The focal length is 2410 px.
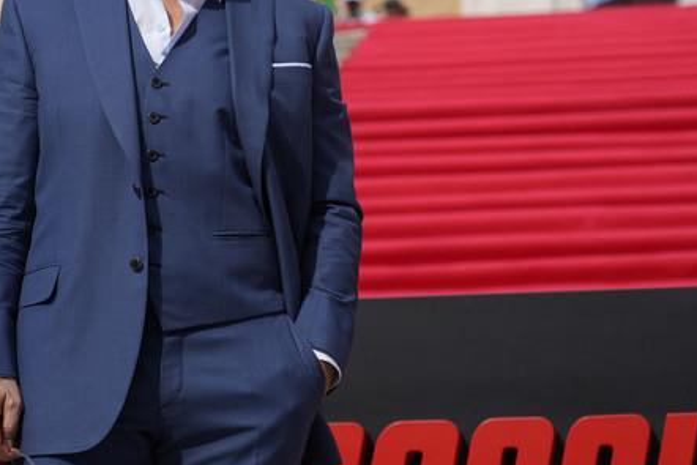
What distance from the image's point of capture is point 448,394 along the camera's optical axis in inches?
271

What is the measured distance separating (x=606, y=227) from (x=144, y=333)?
221 inches

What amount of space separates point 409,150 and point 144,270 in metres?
7.32

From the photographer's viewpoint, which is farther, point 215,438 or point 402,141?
point 402,141

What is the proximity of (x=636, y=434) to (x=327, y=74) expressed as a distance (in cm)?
253

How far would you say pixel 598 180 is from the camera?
1036 cm

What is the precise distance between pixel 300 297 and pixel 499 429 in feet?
8.47

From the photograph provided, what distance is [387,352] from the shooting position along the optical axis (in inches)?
271

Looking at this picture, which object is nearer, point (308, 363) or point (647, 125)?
point (308, 363)

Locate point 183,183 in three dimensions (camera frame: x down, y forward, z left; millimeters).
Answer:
(-86, 4260, 291)

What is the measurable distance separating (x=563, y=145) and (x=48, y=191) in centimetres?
707

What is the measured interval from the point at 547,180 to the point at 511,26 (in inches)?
186

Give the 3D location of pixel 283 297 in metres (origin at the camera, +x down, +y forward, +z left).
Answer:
(0.11, 4.27, 0.12)

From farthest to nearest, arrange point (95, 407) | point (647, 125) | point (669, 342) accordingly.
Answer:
point (647, 125)
point (669, 342)
point (95, 407)

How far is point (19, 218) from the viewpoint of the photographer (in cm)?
429

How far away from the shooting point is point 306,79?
4.45 meters

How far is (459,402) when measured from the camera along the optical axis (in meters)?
6.87

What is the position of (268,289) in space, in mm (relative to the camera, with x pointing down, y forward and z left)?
(100, 4265, 141)

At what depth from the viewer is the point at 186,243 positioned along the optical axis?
422 centimetres

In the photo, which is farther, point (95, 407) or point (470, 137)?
point (470, 137)

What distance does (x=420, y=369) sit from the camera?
6.89 metres

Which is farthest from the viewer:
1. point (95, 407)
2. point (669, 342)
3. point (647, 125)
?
point (647, 125)

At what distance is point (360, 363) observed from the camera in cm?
689
